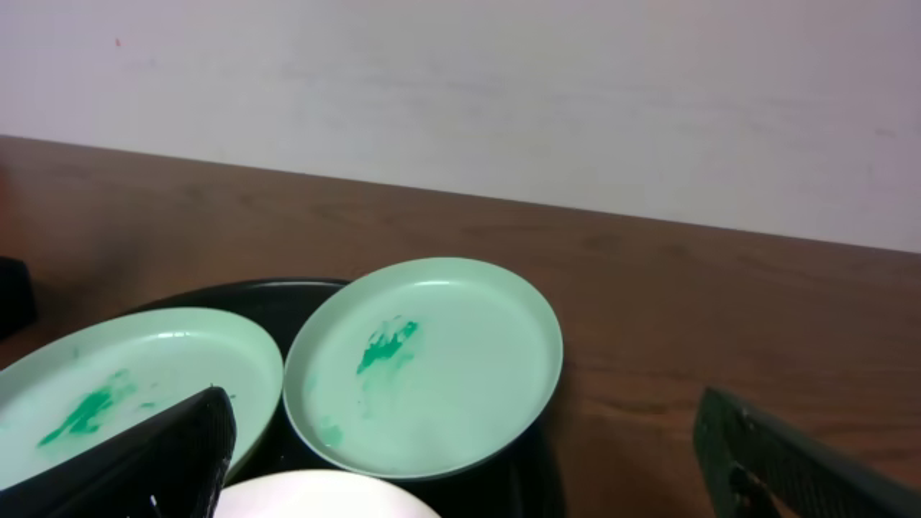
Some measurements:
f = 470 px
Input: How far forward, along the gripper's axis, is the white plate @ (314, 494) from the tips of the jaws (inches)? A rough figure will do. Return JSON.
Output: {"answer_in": 4}
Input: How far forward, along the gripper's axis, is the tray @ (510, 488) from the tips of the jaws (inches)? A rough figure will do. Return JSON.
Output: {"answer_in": 4}
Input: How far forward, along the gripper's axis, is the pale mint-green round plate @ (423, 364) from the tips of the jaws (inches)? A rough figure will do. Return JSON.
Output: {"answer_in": 7}
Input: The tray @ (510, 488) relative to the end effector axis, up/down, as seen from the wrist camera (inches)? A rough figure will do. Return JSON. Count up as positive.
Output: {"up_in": -6}
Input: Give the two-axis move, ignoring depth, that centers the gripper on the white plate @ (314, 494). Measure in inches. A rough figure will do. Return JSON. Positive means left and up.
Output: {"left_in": 3, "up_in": -5}
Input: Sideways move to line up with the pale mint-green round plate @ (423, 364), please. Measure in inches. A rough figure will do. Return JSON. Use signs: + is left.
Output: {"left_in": 1}
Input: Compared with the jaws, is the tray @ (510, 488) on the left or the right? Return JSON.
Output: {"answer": "right"}
